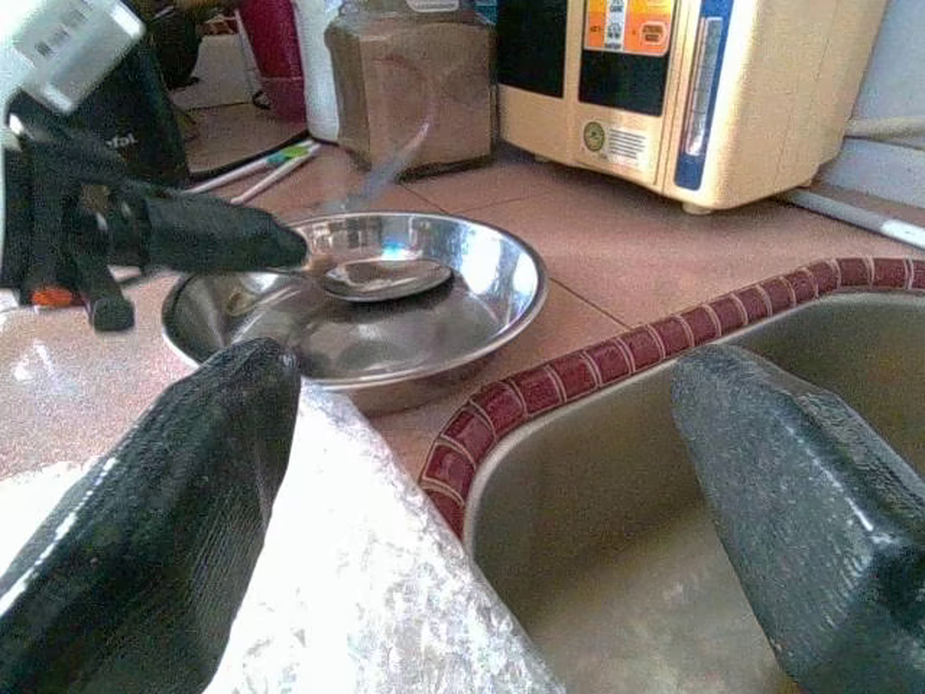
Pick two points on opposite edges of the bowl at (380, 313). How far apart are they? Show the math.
True span ≈ 14.7 cm
Edge pixels: (162, 313), (538, 313)
Span in pixels = 538 - 162 = 376 px
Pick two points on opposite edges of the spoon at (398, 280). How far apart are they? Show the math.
True span ≈ 6.3 cm
Edge pixels: (320, 280), (445, 280)
Span in pixels = 445 - 320 = 125 px
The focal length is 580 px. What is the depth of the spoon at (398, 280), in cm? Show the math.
Distance = focal length * true span / span in pixels = 580 * 6.3 / 125 = 29.2 cm
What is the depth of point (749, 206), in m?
0.383
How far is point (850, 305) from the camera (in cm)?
31.1
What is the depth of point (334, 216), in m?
0.301
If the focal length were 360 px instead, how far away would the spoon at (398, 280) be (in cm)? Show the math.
Distance = focal length * true span / span in pixels = 360 * 6.3 / 125 = 18.1 cm
